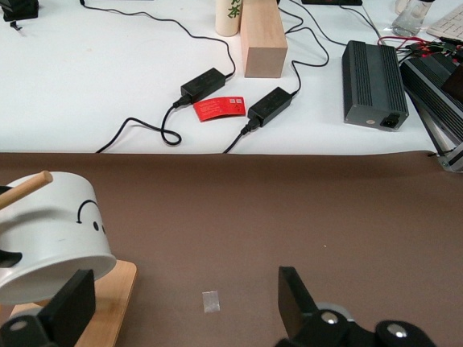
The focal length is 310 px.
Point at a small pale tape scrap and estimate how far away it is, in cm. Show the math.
Pixel: (210, 302)
Edge pixels: (210, 291), (212, 312)
Span in pixels = sqrt((212 - 210)**2 + (312 - 291)**2) = 21 px
Physical span ~ 3.1 cm
Depth = focal length * physical span / span in pixels = 310 * 3.1 / 21 = 45.8 cm
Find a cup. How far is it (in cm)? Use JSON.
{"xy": [45, 230], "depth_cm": 23.9}
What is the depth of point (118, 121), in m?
0.694
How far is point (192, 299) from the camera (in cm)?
47.8
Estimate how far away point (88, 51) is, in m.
0.834
